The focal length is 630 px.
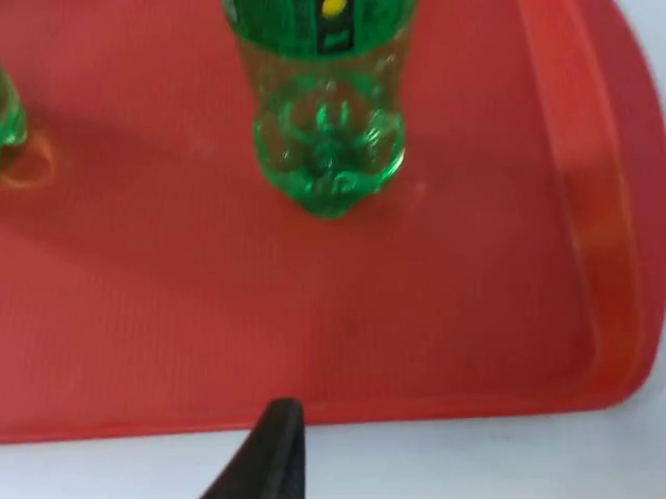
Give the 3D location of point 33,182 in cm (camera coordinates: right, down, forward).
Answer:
(-13.4, -3.8, 28.7)

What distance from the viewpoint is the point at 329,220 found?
10.82 inches

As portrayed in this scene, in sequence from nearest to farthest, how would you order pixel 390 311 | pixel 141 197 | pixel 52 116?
pixel 390 311
pixel 141 197
pixel 52 116

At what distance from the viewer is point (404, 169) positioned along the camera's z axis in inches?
11.22

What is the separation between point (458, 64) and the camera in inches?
12.19

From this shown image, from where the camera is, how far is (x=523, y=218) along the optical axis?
0.273 m

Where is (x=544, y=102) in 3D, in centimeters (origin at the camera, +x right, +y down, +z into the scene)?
(9.9, -7.7, 29.6)

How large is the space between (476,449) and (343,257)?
0.302ft

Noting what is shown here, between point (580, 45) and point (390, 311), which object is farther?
point (580, 45)

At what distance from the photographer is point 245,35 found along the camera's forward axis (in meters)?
0.191

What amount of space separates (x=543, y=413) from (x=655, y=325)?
51 mm

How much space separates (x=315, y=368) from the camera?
0.247 metres

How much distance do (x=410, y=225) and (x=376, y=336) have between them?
53 millimetres

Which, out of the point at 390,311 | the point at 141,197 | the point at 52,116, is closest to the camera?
the point at 390,311

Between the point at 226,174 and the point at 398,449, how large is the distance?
14.1 centimetres

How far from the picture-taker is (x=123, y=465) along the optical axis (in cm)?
23.7

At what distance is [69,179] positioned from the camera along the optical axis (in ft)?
0.944

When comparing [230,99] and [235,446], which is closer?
[235,446]

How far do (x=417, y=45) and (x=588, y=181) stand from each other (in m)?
0.110

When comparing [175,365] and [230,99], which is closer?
[175,365]

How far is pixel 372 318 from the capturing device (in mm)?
255

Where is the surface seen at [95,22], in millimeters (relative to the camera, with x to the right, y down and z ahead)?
(-121, -126, 328)

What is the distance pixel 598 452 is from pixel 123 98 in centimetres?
25.8
